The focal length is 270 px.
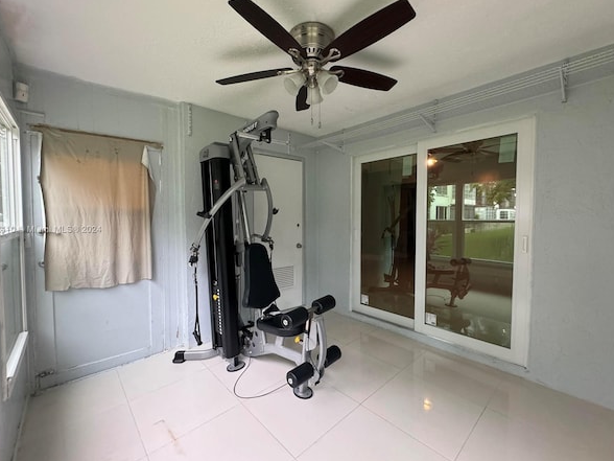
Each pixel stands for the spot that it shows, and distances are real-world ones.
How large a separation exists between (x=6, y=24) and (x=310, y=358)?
115 inches

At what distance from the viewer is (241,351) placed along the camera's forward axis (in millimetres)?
2533

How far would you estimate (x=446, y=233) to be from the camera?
2.76 meters

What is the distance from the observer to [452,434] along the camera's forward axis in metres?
1.68

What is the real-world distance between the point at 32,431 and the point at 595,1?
4.11 metres

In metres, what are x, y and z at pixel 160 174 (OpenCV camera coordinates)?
(-1.44, -0.55, 2.56)

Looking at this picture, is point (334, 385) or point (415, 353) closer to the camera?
point (334, 385)

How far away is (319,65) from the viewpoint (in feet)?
4.98

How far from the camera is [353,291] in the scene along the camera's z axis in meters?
3.60

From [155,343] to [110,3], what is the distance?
264 cm

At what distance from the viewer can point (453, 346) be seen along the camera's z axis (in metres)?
2.67

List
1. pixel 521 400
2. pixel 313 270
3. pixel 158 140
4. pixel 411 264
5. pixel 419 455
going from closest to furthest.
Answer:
pixel 419 455, pixel 521 400, pixel 158 140, pixel 411 264, pixel 313 270

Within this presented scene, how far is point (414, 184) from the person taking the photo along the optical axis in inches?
118

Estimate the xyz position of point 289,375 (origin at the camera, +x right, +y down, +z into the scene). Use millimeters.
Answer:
(-125, 1027, 1882)

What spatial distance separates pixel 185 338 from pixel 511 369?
3.05m

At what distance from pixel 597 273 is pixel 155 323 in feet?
12.0

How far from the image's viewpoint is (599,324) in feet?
6.36

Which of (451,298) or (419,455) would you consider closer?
(419,455)

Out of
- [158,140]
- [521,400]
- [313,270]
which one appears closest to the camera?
[521,400]

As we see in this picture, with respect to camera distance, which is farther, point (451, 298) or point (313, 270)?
point (313, 270)

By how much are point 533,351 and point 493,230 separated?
40.7 inches

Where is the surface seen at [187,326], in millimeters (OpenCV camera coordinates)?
(-1240, 991, 2723)

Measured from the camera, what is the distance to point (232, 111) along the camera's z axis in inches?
113
